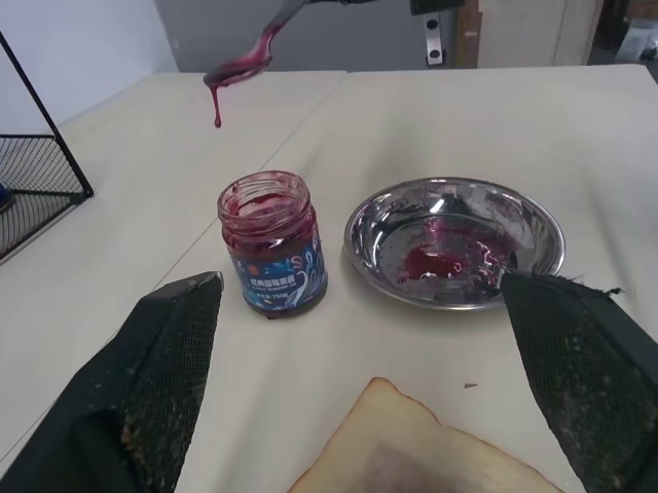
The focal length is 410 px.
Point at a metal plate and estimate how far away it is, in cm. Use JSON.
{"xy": [435, 241], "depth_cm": 29.5}
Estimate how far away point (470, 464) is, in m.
0.168
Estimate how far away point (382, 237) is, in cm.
30.0
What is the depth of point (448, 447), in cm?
17.5
